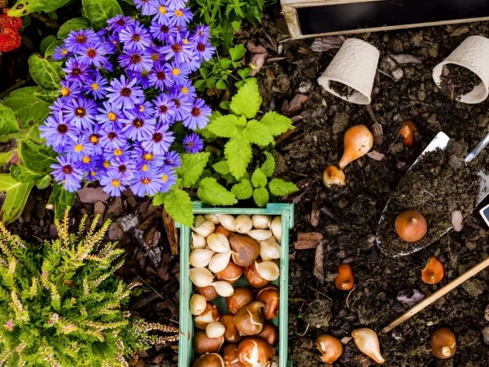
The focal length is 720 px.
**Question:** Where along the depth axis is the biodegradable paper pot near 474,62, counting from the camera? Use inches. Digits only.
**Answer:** 28.8

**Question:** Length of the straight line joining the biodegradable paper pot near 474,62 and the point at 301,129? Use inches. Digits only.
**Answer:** 7.8

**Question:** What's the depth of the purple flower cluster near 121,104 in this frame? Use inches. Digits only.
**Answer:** 24.5

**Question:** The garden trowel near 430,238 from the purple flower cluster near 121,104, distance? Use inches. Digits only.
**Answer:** 13.8

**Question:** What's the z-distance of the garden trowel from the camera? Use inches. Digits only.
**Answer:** 30.0

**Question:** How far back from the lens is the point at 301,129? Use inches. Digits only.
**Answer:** 31.1

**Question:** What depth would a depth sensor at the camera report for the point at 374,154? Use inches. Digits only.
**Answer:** 30.9

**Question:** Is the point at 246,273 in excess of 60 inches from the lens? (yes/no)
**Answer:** No.

